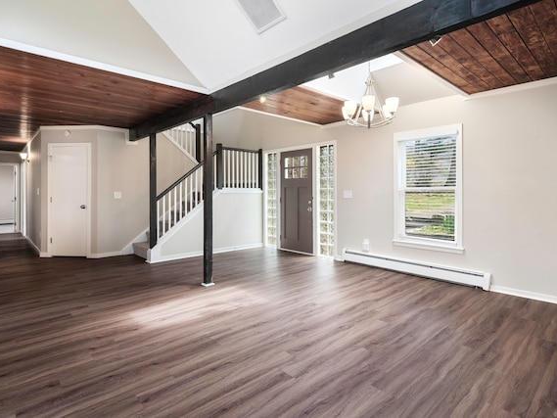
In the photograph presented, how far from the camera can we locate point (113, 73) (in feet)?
11.4

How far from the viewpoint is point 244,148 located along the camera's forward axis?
7818mm

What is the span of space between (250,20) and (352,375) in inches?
124

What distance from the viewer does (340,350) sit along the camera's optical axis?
2.47 m

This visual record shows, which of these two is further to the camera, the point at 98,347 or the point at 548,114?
the point at 548,114

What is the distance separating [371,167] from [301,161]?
5.41 feet

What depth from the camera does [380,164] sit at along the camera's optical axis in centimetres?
507

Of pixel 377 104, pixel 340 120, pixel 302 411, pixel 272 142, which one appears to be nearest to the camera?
pixel 302 411

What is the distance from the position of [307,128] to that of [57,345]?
5.02 meters

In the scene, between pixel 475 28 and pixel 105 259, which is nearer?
pixel 475 28

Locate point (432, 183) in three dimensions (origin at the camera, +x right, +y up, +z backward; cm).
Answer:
(221, 37, -455)

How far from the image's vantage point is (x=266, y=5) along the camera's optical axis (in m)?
2.89

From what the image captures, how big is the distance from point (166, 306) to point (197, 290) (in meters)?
0.60

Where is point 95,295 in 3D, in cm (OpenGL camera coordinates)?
(-216, -102, -393)

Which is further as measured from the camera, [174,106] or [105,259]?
[105,259]

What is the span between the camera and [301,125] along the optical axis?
6.34 meters

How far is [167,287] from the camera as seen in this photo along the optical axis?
4.22 m

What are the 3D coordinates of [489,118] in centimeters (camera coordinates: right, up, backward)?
(262, 112, -390)

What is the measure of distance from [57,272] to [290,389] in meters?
4.63

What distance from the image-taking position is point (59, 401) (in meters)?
1.94

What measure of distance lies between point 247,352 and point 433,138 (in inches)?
150

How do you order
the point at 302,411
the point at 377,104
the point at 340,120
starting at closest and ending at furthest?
1. the point at 302,411
2. the point at 377,104
3. the point at 340,120

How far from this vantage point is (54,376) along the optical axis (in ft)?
7.24
